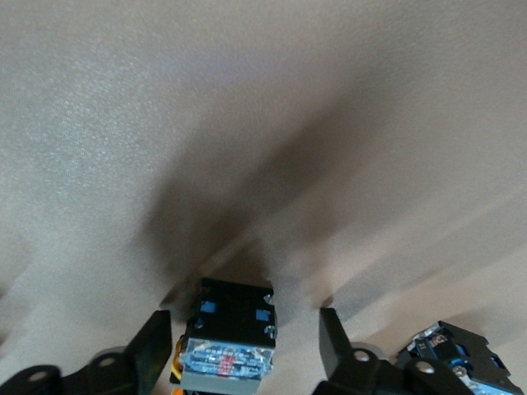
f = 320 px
Question: What is the fingertip distance to the button at (x=226, y=346)?
Answer: 2 inches, roughly.

